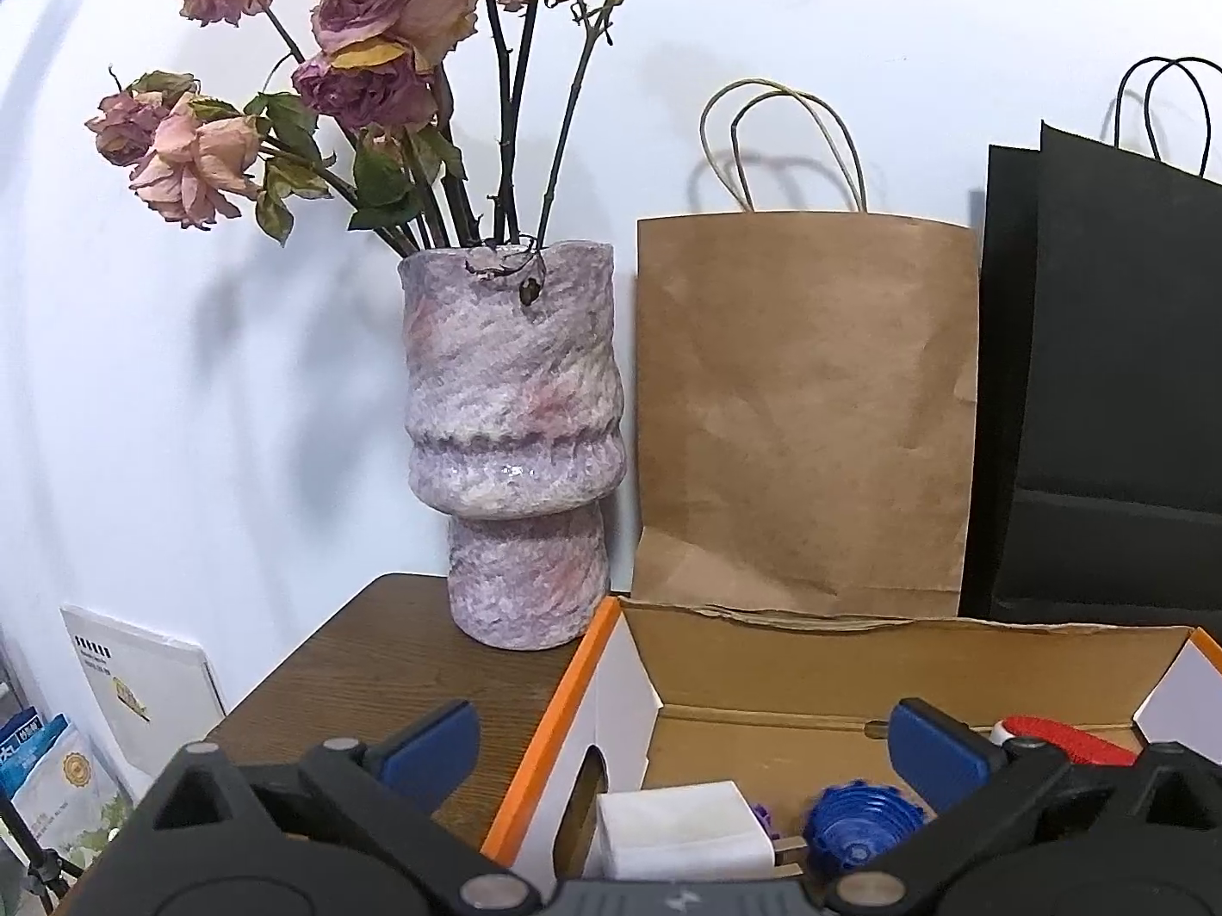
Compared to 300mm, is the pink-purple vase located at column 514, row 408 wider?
No

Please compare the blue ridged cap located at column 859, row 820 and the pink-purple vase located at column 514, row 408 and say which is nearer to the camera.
blue ridged cap

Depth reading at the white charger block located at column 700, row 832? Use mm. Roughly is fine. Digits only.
195

